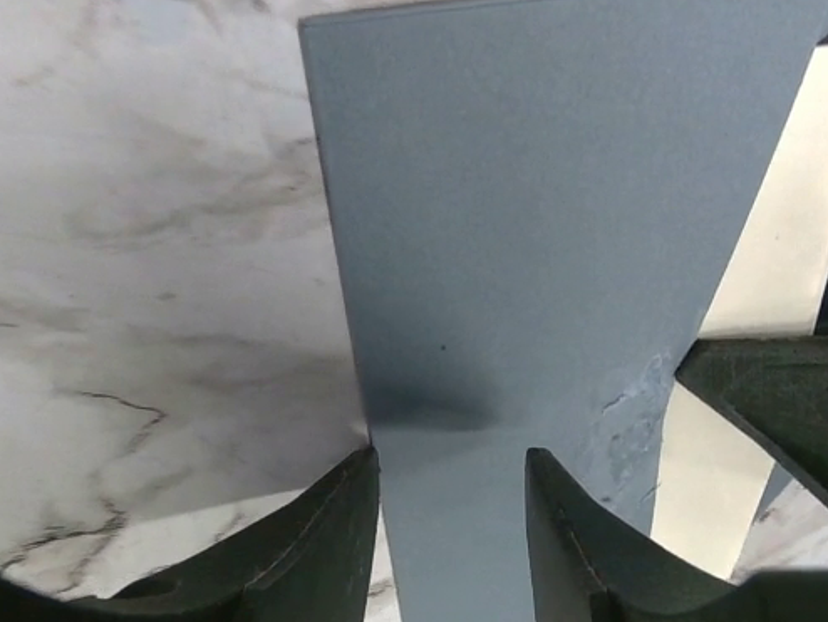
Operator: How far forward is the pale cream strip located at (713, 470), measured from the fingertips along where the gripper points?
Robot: Approx. 0.031 m
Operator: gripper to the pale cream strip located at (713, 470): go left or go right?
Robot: Right
